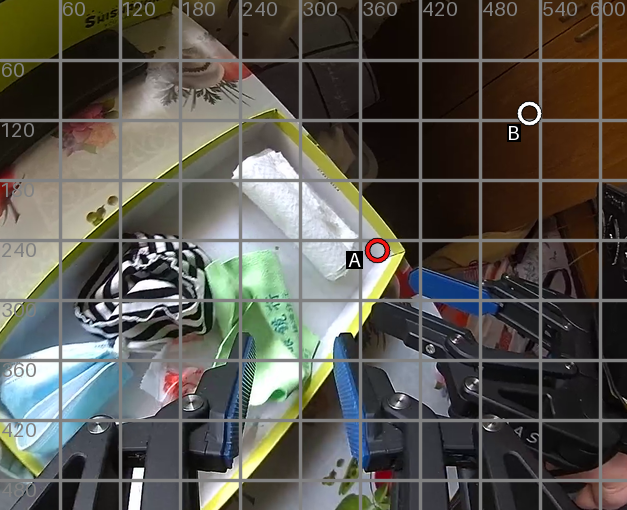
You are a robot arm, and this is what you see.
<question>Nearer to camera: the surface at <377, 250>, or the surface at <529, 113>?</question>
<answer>the surface at <377, 250></answer>
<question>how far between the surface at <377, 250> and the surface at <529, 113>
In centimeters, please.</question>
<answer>approximately 69 cm</answer>
